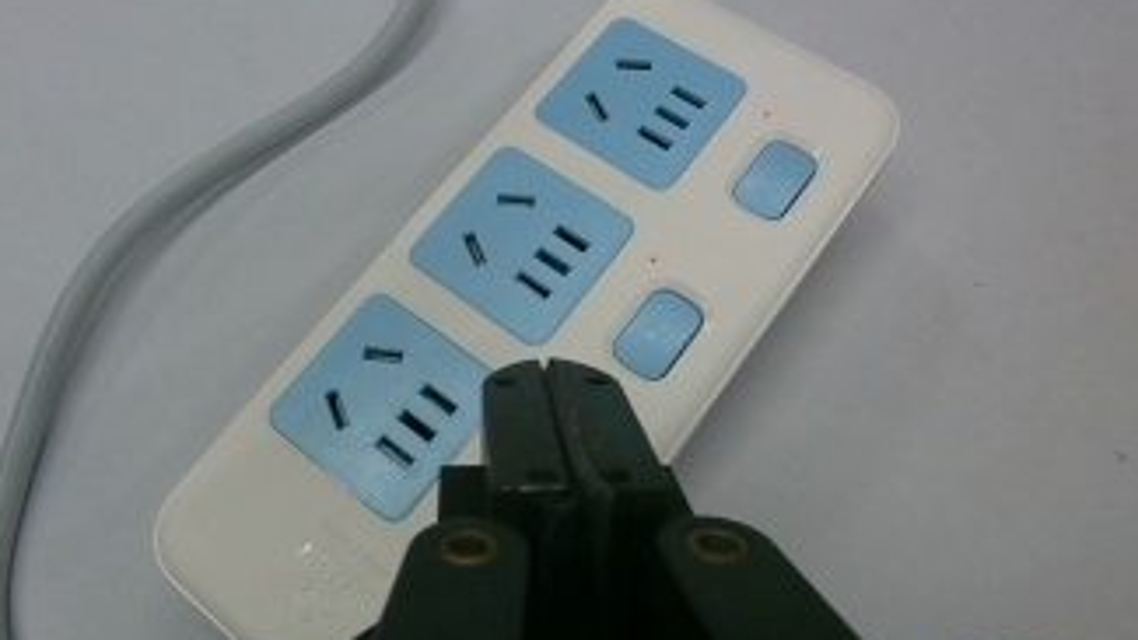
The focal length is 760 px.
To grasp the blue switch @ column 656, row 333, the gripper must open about 0.4 inches.
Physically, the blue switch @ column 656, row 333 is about 0.7 inches in length.
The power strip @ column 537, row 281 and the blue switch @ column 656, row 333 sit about 1.0 inches from each other.
